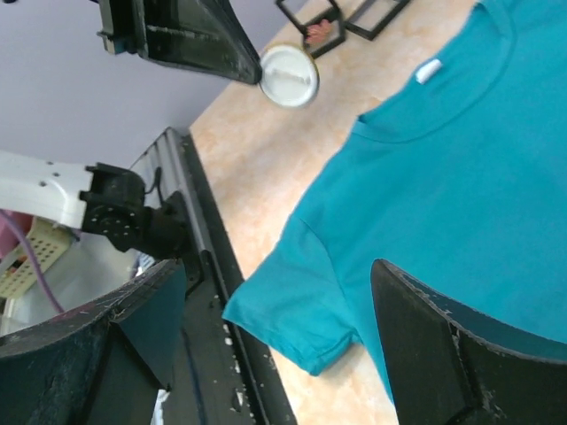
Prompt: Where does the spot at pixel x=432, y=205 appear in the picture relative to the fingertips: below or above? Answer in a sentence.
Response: In the picture, the spot at pixel x=432, y=205 is above the fingertips.

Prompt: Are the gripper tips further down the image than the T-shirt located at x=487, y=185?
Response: Yes.

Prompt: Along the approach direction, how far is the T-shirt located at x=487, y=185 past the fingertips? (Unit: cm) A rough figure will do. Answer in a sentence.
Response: The remaining forward travel before the fingers are even with the T-shirt located at x=487, y=185 is 14 centimetres.

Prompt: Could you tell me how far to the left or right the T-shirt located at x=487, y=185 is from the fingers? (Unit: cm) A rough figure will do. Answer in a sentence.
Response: For the fingers to line up with the T-shirt located at x=487, y=185, the hand should shift 17 centimetres to the right.

